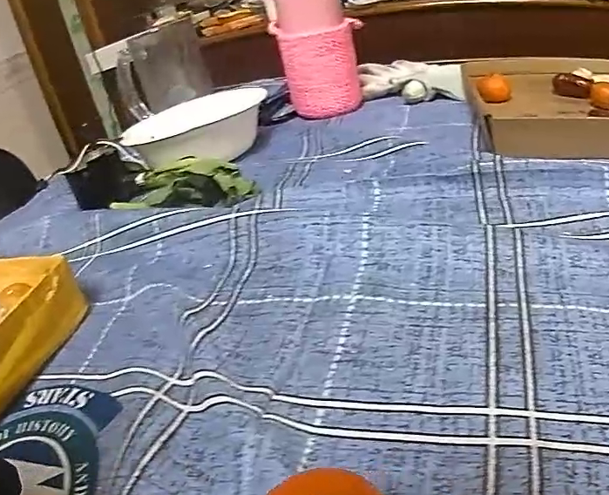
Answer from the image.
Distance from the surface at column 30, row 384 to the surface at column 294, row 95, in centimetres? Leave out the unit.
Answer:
41.4
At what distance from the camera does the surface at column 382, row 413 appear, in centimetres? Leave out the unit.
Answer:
20.0
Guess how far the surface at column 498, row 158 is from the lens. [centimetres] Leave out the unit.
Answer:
37.2
